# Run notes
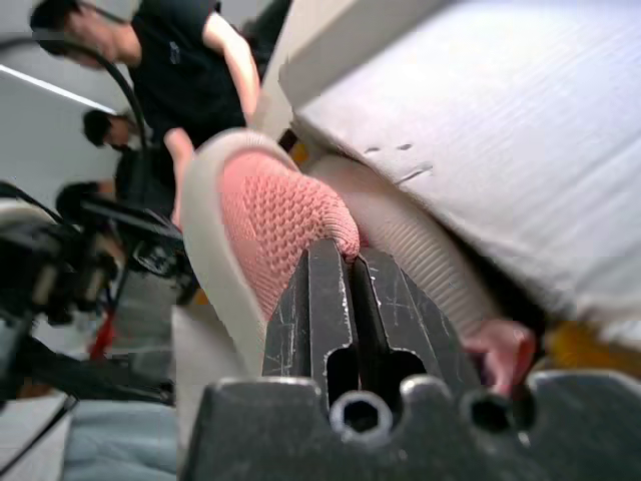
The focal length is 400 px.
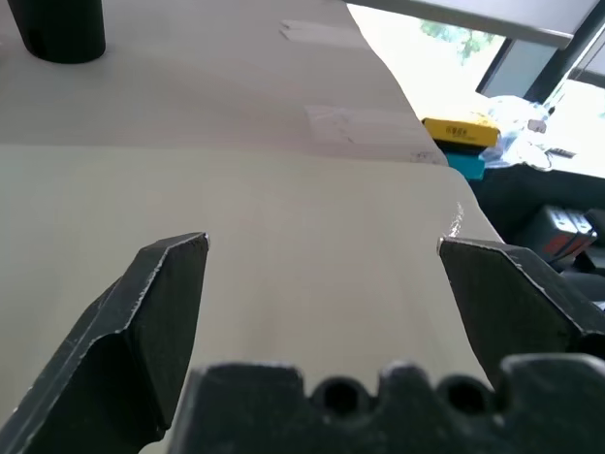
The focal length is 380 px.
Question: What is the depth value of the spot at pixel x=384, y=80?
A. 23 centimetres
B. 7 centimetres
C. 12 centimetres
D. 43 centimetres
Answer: D.

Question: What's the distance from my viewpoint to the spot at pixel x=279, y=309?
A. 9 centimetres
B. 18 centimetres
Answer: B.

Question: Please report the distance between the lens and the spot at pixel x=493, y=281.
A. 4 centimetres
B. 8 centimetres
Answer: B.

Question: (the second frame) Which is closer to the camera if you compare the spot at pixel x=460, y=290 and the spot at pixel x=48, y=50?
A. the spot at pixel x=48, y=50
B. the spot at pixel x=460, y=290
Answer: B.

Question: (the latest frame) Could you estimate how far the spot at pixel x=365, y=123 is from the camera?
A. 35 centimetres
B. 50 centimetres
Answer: A.

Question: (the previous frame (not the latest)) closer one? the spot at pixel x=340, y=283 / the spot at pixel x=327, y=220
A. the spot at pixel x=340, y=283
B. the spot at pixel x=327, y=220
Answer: A.

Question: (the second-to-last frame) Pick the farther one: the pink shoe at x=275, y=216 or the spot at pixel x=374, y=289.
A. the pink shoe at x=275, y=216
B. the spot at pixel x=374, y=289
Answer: A.

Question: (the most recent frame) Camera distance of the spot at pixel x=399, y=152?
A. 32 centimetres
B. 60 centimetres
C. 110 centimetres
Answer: A.

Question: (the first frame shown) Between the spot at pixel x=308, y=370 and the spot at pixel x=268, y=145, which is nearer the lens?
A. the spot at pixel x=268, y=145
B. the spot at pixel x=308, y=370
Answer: B.

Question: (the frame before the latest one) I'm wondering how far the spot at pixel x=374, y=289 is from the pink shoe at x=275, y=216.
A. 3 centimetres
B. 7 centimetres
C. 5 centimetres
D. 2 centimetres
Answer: C.

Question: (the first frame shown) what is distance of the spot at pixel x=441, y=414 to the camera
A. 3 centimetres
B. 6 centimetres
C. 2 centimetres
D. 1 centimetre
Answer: B.

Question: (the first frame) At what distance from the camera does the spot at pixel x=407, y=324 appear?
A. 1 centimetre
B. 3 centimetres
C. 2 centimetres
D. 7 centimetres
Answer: D.

